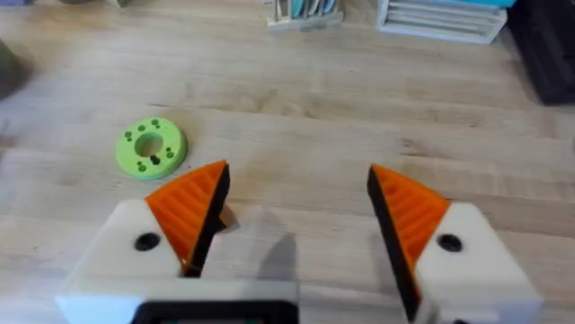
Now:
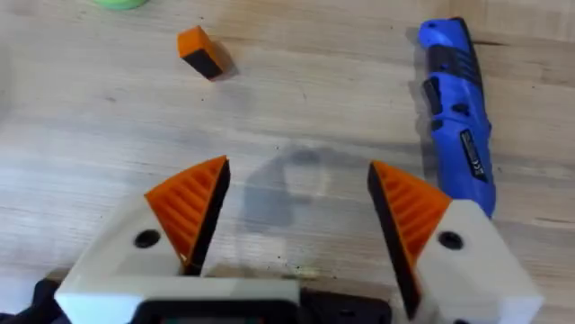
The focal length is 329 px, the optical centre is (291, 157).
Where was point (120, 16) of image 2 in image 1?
[148, 184]
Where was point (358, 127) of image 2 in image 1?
[343, 272]
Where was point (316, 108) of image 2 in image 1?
[305, 255]
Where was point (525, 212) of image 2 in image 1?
out of view
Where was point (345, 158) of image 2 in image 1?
[333, 302]
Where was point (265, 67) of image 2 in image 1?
[262, 222]
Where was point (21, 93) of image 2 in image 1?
[52, 248]
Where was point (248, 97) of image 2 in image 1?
[247, 247]
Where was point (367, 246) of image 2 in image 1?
out of view
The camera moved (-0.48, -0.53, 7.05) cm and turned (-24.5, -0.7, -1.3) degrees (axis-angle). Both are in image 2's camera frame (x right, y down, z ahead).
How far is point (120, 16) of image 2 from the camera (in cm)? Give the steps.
In image 1: (148, 184)
Lens distortion: small
Without the rotation = (148, 184) rotated by (24.5, 0.7, 1.3) degrees = (145, 35)
Parallax in x = 145 − 120 = 25 px
Pixels from centre = 145 − 291 = -146 px
Depth = (focal length × move right − pixels from centre × move ahead) ÷ parallax = (329 × (-0.48) − (-146) × 7.05) ÷ 25 = (-157.92 − (-1029.3)) ÷ 25 = 871.38 ÷ 25 = 34.9 cm
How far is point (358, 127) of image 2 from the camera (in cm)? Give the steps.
In image 1: (343, 272)
Lens distortion: small
Without the rotation = (343, 272) rotated by (24.5, 0.7, 1.3) degrees = (343, 128)
Parallax in x = 343 − 358 = -15 px
Pixels from centre = 343 − 291 = 52 px
Depth = (focal length × move right − pixels from centre × move ahead) ÷ parallax = (329 × (-0.48) − 52 × 7.05) ÷ (-15) = (-157.92 − 366.6) ÷ (-15) = -524.52 ÷ (-15) = 35.0 cm
